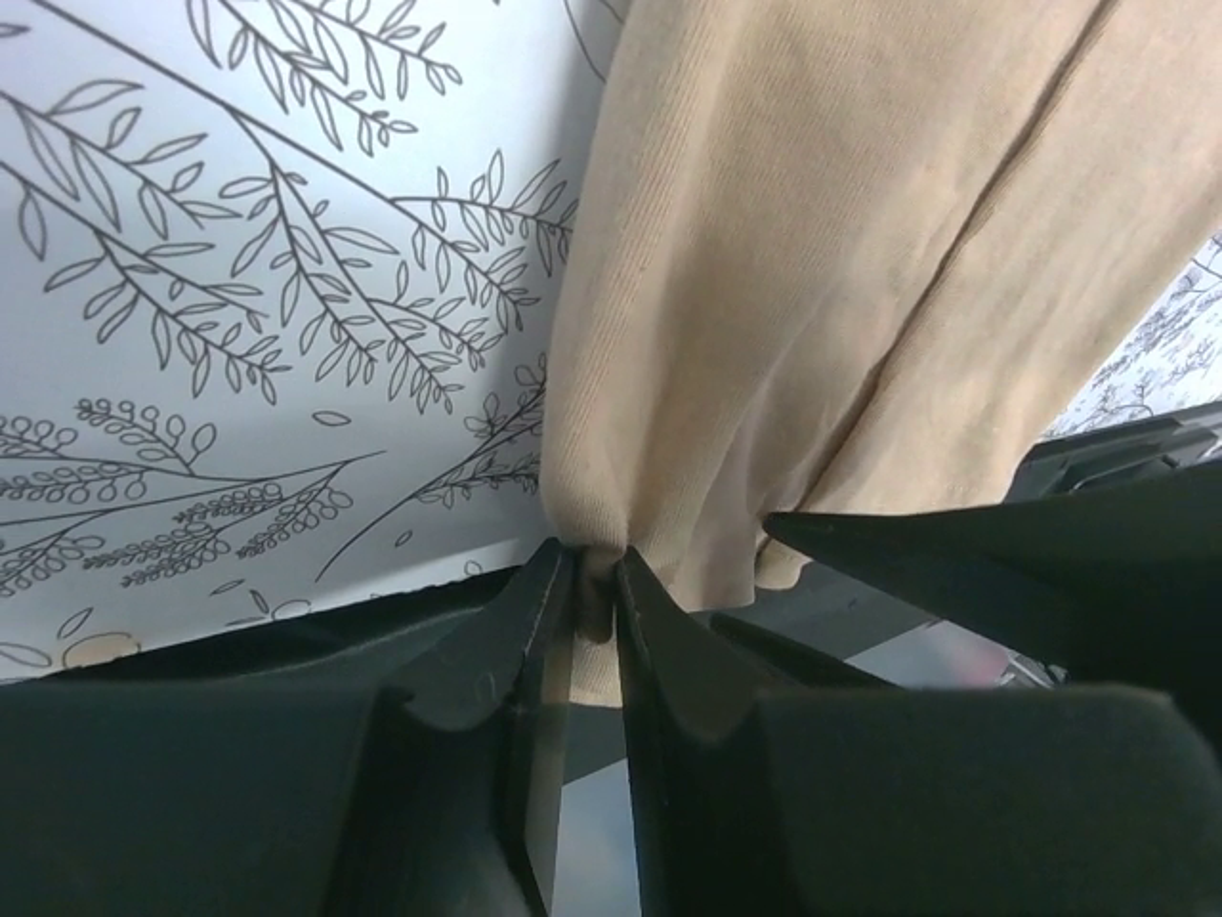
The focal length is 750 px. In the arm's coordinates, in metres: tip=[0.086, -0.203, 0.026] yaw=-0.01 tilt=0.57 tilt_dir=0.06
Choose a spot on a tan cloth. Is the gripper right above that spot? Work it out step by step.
Tan cloth: pixel (875, 224)
Going straight down, the gripper lands at: (589, 556)
Gap right in the image ≈ 0.069 m
Gap up in the image ≈ 0.048 m
Image right, in the arm's axes = (cos(yaw), sin(yaw)) = (cos(-0.01), sin(-0.01)) = (1.000, -0.010)
Image up, in the arm's axes = (-sin(yaw), cos(yaw)) = (0.010, 1.000)
Move = gap right × image right + gap up × image up = 0.069 × (1.000, -0.010) + 0.048 × (0.010, 1.000) = (0.069, 0.047) m
Target = tip + move = (0.086, -0.203) + (0.069, 0.047) = (0.155, -0.156) m
Distance to move = √(0.069² + 0.047²) = 0.083 m
Lined up (within 0.02 m)? 0.083 ≥ 0.02, so no
